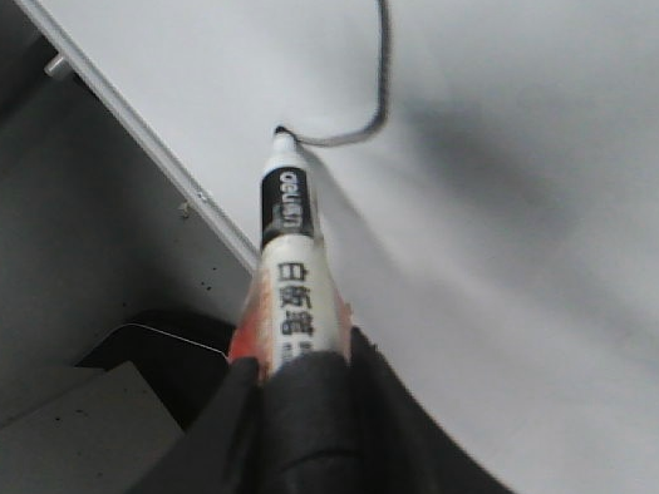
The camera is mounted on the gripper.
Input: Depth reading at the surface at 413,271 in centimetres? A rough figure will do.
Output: 18 cm
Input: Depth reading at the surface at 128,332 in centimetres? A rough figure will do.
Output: 85 cm
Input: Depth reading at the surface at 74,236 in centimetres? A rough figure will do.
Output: 102 cm
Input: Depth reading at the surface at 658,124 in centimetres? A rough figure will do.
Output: 11 cm
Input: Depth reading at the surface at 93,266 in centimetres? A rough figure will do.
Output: 101 cm
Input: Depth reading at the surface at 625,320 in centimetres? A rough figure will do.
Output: 13 cm
